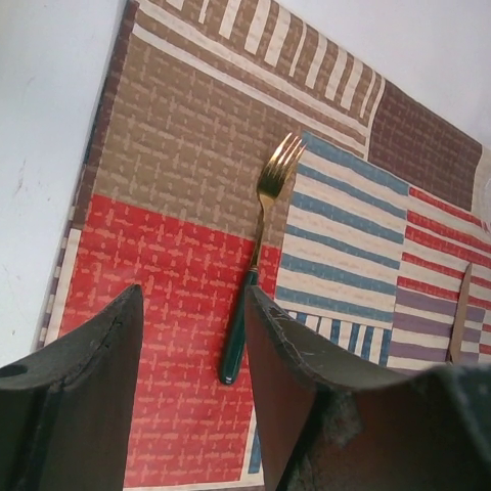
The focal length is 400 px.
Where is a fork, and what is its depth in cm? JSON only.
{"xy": [280, 166], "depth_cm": 31.7}
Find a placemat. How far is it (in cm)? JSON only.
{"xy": [212, 79], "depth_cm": 28.9}
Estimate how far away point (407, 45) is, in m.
0.402
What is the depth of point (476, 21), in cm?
47.1
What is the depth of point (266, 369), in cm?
10.1
